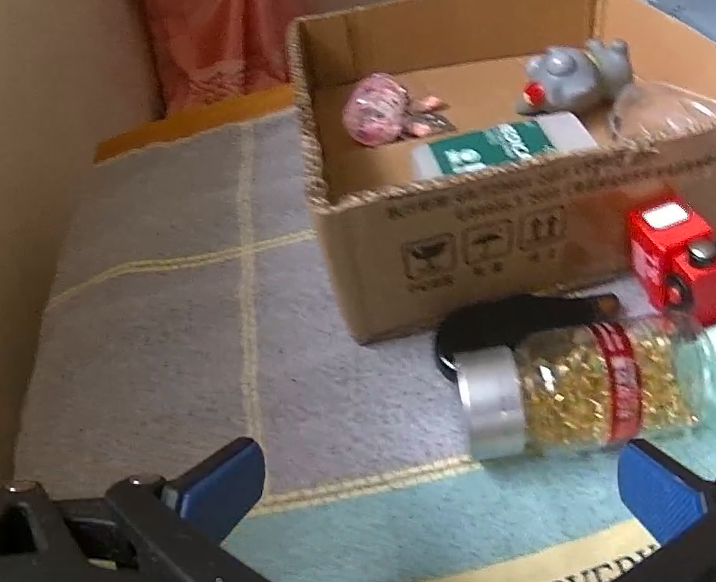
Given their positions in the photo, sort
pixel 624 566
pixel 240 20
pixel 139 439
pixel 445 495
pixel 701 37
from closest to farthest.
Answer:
1. pixel 624 566
2. pixel 445 495
3. pixel 139 439
4. pixel 701 37
5. pixel 240 20

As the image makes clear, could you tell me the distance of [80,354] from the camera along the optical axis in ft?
0.896

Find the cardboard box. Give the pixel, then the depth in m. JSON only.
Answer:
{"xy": [524, 232], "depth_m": 0.222}

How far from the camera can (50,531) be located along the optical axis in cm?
7.7

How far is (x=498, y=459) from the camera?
0.206m

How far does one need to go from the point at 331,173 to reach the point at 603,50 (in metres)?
0.188

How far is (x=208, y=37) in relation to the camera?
80.1 cm

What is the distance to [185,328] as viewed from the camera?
276 mm

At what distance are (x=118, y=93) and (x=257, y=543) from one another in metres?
0.663

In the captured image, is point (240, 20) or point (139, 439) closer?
point (139, 439)

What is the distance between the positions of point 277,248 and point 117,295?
0.095 m

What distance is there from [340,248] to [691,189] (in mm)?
158

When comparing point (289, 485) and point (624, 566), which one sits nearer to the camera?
point (624, 566)

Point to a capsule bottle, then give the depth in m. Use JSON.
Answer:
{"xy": [585, 393], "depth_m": 0.177}

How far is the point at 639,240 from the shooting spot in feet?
0.732

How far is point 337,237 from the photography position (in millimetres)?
207

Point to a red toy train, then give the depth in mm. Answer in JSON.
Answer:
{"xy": [677, 263], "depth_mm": 203}

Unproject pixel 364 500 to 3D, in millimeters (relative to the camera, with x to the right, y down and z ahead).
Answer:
(1, 78, 204)

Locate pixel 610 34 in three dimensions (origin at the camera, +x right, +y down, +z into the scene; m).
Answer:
(0.196, -0.211, 0.394)

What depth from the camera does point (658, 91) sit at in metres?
0.268
